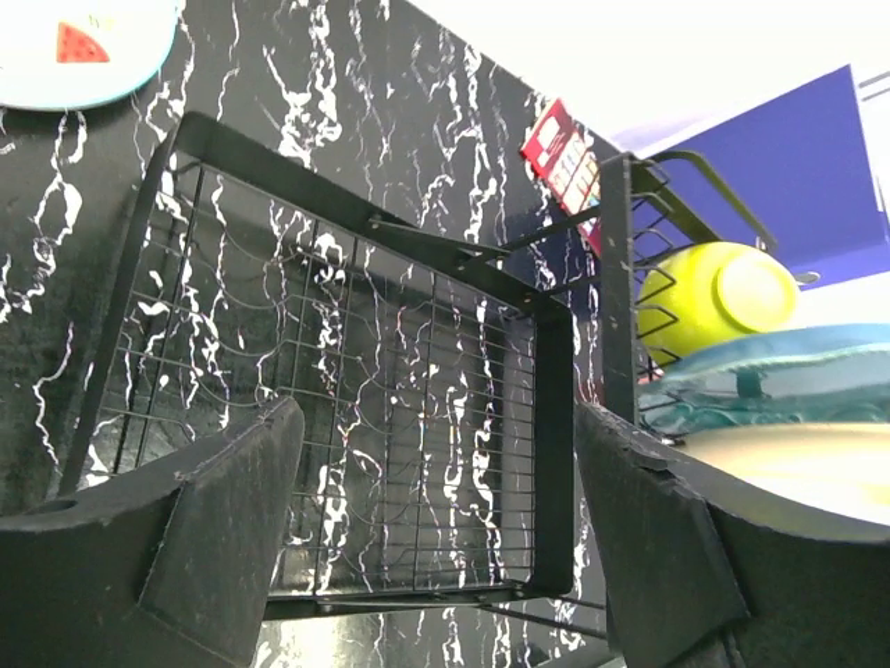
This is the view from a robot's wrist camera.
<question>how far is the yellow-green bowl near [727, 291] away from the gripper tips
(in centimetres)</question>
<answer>Approx. 26.8 cm.</answer>
